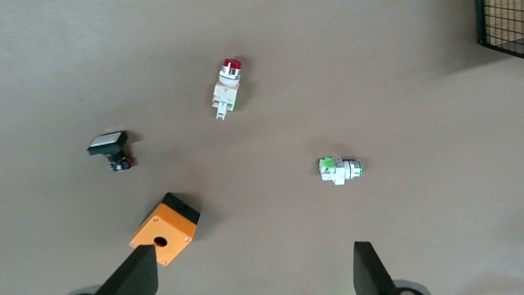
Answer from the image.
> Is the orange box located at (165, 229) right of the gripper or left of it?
Left.
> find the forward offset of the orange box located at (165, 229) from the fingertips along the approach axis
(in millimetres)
341 mm.
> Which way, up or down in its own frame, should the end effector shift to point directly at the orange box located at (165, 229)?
Down.
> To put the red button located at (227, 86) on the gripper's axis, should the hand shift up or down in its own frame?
Up.
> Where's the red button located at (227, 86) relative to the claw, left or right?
Left.
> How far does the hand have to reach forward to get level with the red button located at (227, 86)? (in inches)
12.0 in.
